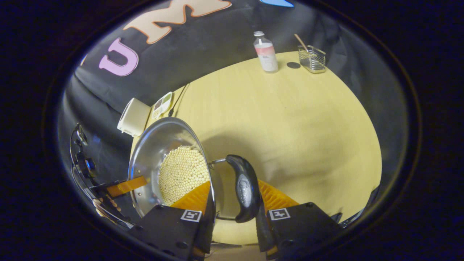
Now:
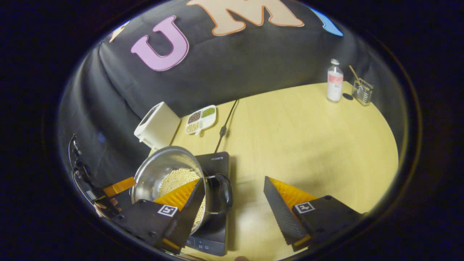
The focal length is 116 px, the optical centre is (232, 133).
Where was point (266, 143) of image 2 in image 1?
[196, 118]
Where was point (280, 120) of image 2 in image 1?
[211, 97]
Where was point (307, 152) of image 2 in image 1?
[223, 124]
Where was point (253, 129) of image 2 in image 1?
[191, 108]
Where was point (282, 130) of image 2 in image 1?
[209, 106]
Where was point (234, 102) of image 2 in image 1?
[184, 86]
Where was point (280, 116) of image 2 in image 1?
[212, 94]
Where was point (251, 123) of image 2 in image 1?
[191, 103]
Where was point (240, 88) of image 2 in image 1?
[187, 74]
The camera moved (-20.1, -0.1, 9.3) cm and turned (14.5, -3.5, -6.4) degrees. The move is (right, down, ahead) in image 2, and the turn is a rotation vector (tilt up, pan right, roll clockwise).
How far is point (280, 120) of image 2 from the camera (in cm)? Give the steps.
In image 1: (211, 97)
Lens distortion: too large to triangulate
Depth by eye: about 36.1 cm
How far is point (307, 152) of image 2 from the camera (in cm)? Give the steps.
In image 1: (223, 124)
Lens distortion: too large to triangulate
Depth by eye: about 25.2 cm
